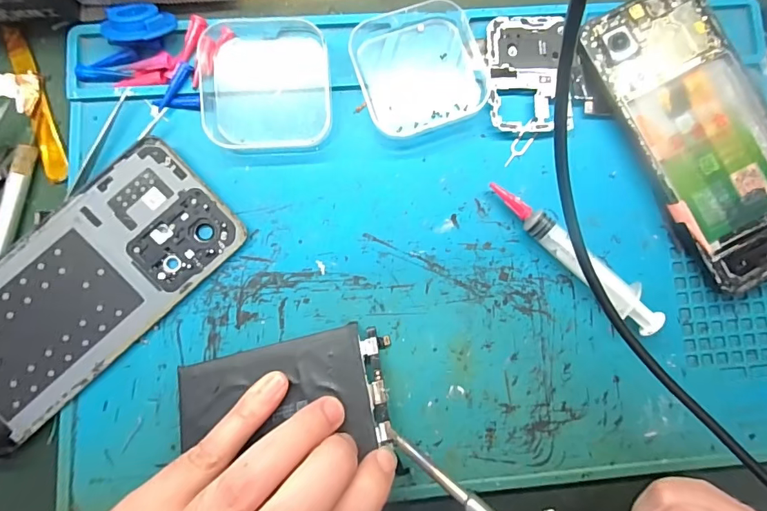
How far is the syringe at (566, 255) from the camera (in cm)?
21.8
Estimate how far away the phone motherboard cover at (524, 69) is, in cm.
23.2
